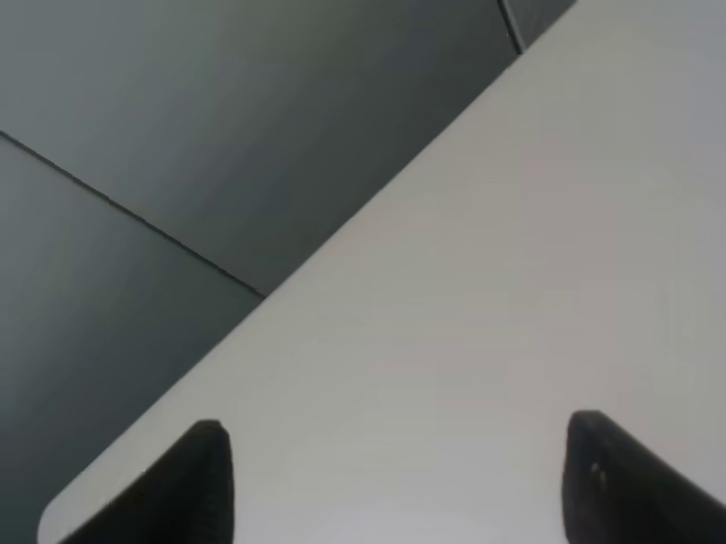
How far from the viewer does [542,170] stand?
51.2 cm

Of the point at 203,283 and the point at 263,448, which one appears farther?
the point at 203,283

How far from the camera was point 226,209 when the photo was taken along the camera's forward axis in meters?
0.652

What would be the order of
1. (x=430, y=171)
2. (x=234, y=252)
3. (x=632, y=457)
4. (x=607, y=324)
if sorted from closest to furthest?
(x=632, y=457)
(x=607, y=324)
(x=430, y=171)
(x=234, y=252)

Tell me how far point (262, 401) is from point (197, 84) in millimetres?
260

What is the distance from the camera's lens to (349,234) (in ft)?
1.883

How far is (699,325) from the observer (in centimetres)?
42.5

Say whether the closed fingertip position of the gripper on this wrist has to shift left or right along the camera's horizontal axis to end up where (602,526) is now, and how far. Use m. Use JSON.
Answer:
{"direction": "right", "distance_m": 0.032}

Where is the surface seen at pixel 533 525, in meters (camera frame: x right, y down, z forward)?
(0.102, 0.154, 0.429)

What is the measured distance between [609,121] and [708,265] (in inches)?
5.15

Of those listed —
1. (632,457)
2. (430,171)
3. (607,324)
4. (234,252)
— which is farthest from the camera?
(234,252)

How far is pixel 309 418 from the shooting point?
0.528m

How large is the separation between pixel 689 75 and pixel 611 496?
1.522ft

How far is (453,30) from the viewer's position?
66.4 centimetres

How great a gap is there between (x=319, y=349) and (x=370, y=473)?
0.352 feet

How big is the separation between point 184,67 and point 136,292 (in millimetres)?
228

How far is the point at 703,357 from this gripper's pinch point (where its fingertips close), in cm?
35.5

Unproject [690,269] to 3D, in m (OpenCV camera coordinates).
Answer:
(0.203, -0.005, 0.439)

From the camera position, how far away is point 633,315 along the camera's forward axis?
17.53 inches

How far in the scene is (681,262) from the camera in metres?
0.444

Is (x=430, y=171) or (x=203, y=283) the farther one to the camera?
(x=203, y=283)

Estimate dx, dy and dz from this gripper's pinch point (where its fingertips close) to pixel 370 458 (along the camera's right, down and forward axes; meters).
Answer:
(-0.003, 0.100, 0.370)

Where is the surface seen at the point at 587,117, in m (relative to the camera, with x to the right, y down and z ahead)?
(0.161, -0.118, 0.512)

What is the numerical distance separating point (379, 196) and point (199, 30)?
7.46 inches

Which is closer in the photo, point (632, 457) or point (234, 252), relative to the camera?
point (632, 457)

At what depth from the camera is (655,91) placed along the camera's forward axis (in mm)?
495

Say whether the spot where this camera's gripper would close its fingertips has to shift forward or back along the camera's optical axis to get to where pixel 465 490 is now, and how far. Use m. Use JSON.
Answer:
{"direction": "forward", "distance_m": 0.332}
